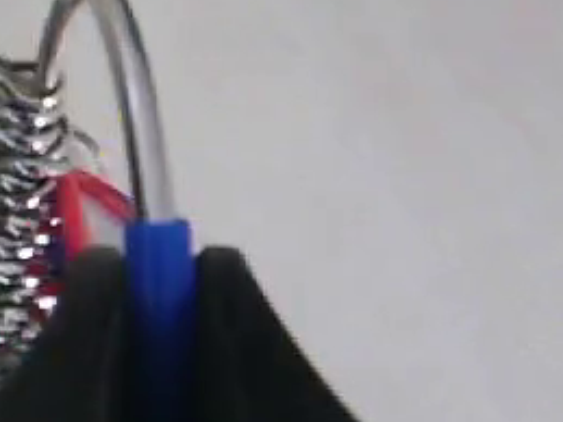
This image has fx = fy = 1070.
[request] distance camera the spot at x=492, y=327
In centimetres, please. No need to be exact. Format: JSON
[reply] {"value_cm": 43}
[request] From where the camera stands, is the spot at x=542, y=207 or the spot at x=46, y=59 closer? Format: JSON
[reply] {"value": "spot at x=46, y=59"}
[request] Range to the spot at x=459, y=1? In centimetres, please. No need to be exact. Format: JSON
[reply] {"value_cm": 40}
[request] How far from the camera would you say the spot at x=314, y=170 is? In centimetres, please. No need to be exact. Format: JSON
[reply] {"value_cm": 38}
[request] i need the depth for the spot at x=346, y=383
In centimetres, please. No need to be exact. Format: JSON
[reply] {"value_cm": 40}
[request] More than 20 cm between the camera and the spot at x=281, y=103? Format: JSON
[reply] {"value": true}
